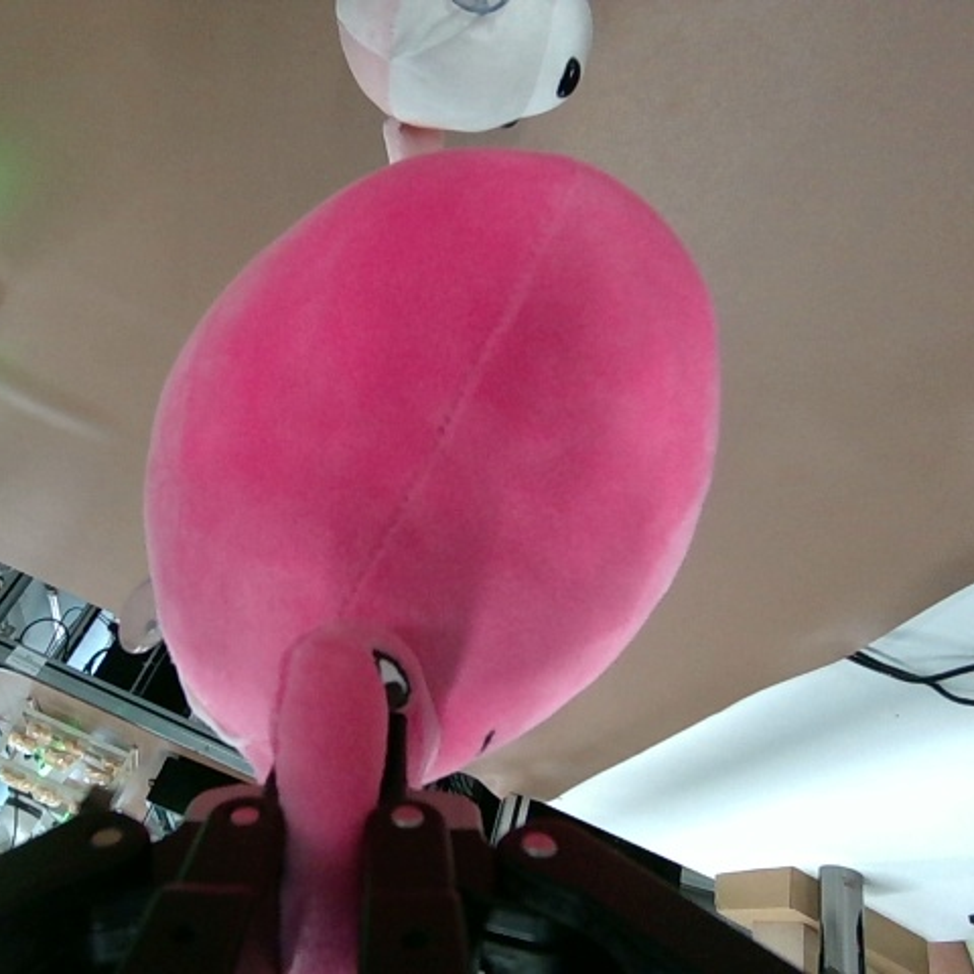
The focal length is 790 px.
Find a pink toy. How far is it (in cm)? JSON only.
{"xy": [433, 451], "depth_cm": 15.0}
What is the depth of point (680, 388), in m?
0.17
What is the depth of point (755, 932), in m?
1.30
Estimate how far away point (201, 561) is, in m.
0.15
